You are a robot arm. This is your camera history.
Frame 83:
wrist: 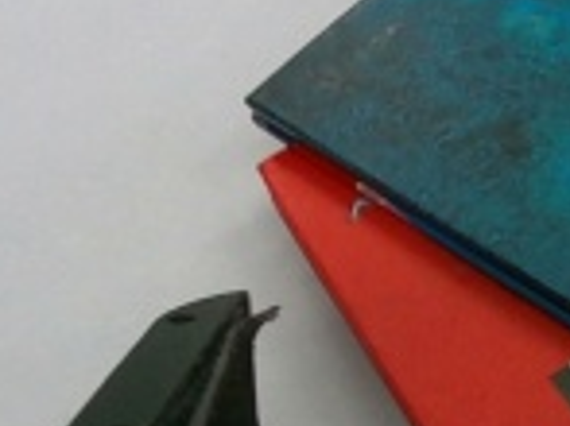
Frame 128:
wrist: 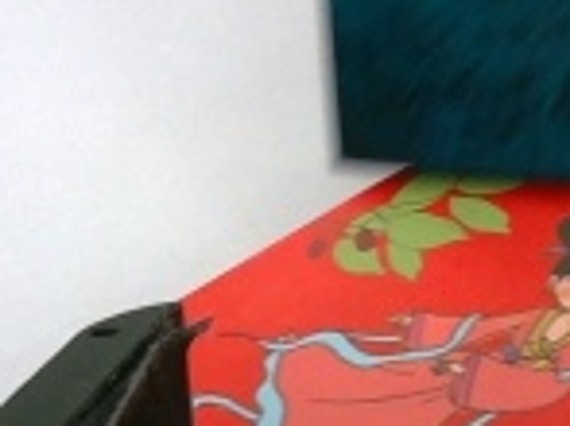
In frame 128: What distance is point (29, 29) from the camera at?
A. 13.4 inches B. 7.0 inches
A

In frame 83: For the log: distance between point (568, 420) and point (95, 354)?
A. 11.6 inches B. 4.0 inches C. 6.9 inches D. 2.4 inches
B

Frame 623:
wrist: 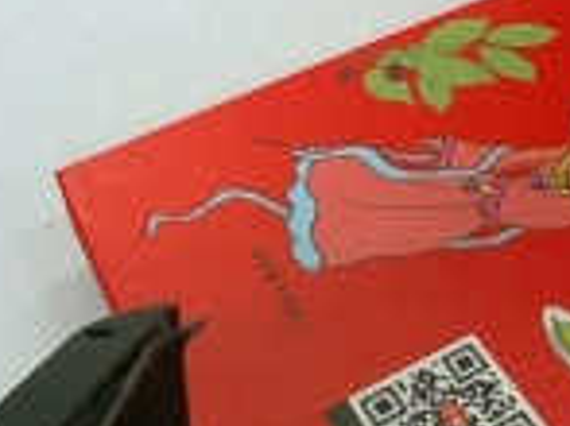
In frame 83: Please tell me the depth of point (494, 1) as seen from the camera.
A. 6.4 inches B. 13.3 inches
A

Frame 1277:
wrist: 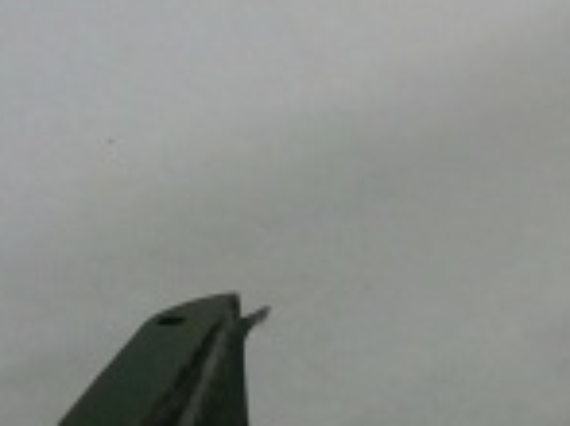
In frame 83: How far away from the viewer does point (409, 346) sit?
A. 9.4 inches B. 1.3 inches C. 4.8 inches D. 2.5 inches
C

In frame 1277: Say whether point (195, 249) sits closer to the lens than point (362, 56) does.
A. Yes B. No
A

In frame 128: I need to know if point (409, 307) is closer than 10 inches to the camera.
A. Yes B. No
A

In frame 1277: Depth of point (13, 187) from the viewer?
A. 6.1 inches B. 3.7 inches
A

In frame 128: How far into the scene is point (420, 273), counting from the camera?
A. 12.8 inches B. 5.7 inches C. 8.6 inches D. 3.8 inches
B

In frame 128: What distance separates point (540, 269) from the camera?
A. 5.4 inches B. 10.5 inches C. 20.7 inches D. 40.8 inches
A

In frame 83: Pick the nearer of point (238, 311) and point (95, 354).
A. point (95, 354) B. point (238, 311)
B

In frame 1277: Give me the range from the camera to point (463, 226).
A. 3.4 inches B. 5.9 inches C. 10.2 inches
B

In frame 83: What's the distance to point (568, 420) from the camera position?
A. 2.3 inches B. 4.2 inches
B

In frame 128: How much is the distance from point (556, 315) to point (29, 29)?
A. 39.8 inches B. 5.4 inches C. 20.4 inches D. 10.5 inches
D

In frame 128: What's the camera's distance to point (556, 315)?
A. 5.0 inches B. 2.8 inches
A

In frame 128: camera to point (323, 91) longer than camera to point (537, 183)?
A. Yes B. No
A

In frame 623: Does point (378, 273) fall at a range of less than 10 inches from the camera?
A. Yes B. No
A

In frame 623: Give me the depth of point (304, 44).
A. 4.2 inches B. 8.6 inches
B

